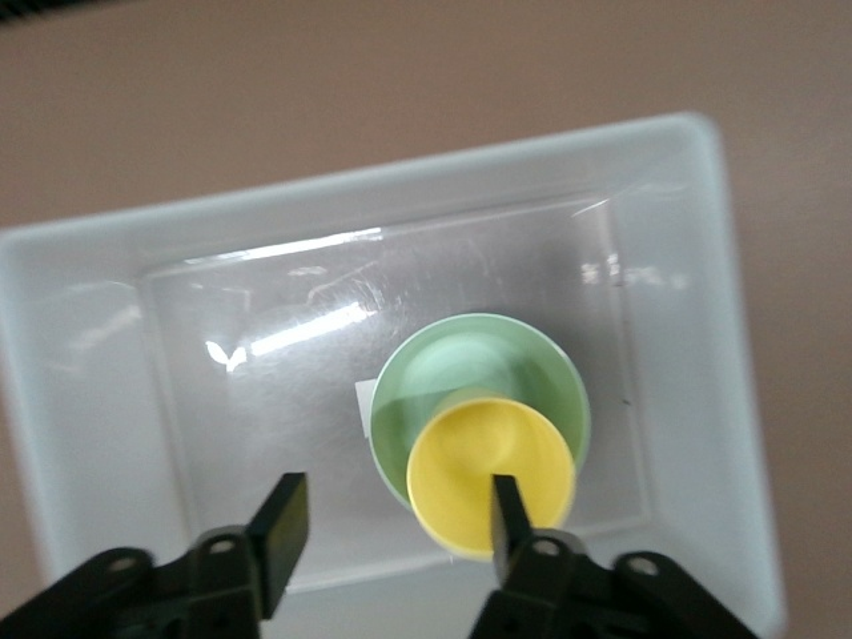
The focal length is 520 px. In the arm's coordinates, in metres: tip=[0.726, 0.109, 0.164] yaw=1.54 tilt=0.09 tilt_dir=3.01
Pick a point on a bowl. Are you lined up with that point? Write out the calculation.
Bowl: pixel (466, 354)
Going straight down, the gripper lands at: (406, 459)
Offset right in the picture ≈ 0.035 m
Offset up in the picture ≈ 0.043 m
Picture right, in the arm's axes = (cos(yaw), sin(yaw)) = (cos(1.54), sin(1.54)) = (0.031, 1.000)
Picture up, in the arm's axes = (-sin(yaw), cos(yaw)) = (-1.000, 0.031)
Move = offset right · picture right + offset up · picture up = 0.035 · (0.031, 1.000) + 0.043 · (-1.000, 0.031) = (-0.042, 0.036) m
Target = tip + move = (0.726, 0.109) + (-0.042, 0.036) = (0.684, 0.145) m
Distance to move = √((-0.042)² + 0.036²) = 0.055 m
Lined up (within 0.02 m)? 0.055 ≥ 0.02, so no
